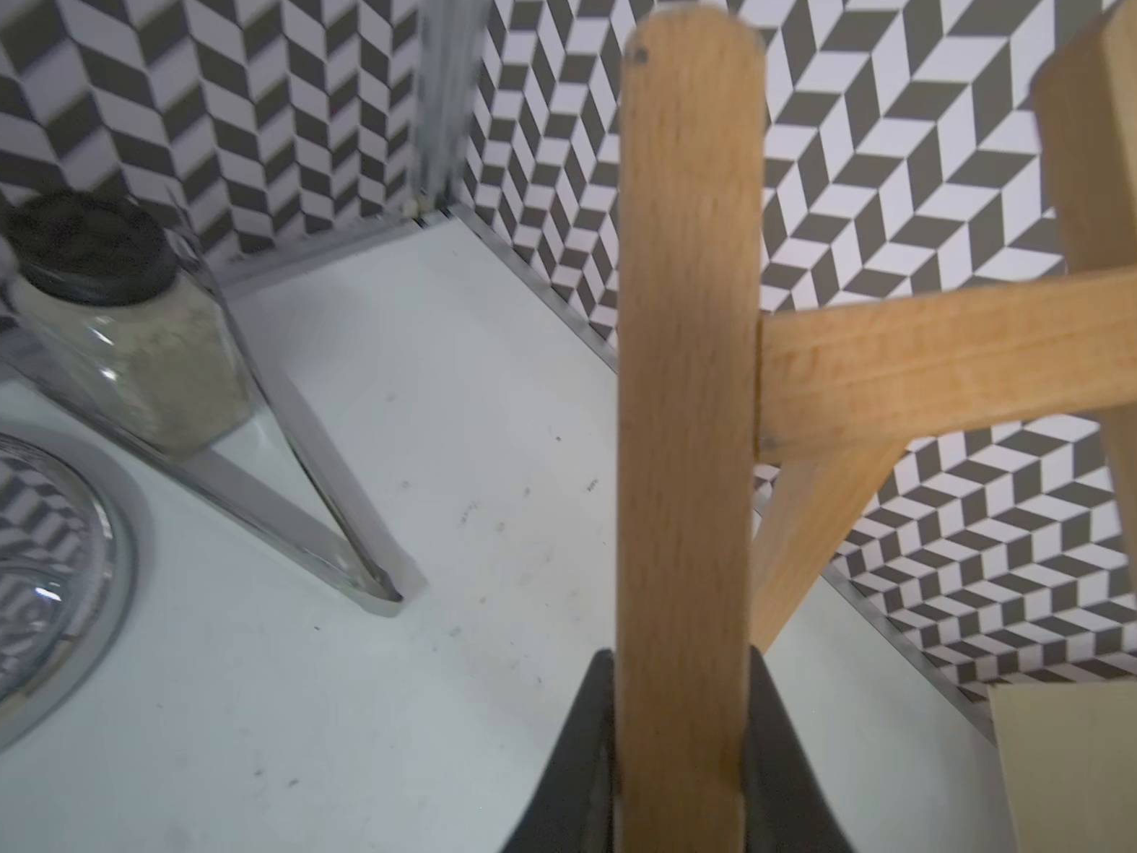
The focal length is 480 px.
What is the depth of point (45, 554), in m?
0.229
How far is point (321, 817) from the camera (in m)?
0.234
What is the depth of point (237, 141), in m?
0.327
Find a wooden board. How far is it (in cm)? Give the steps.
Location: (691, 63)
Edge pixels: (619, 428), (754, 431)
Size in pixels = √((754 − 619)² + (431 − 428)²) = 135 px
Actual size ≈ 1.9 cm
Depth = focal length × actual size ÷ size in pixels = 480 × 1.9 ÷ 135 = 6.8 cm
